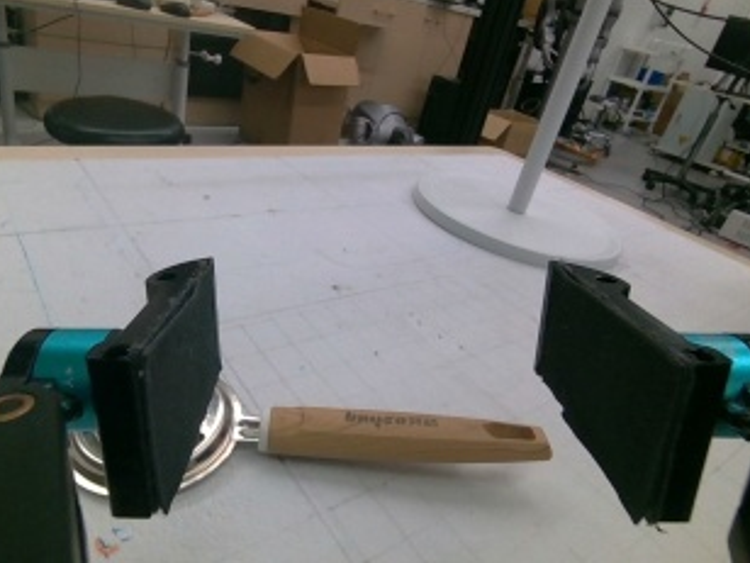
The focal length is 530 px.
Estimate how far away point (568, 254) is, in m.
0.458
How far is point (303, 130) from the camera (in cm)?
246.7
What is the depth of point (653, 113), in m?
4.312
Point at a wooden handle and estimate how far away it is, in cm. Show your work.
Pixel: (305, 432)
Edges: (264, 429), (549, 445)
Apparent size = sqrt((549 - 264)**2 + (445 - 429)**2) = 285 px
Actual size ~ 12.1 cm
Distance = focal length * actual size / apparent size = 530 * 12.1 / 285 = 22.5 cm
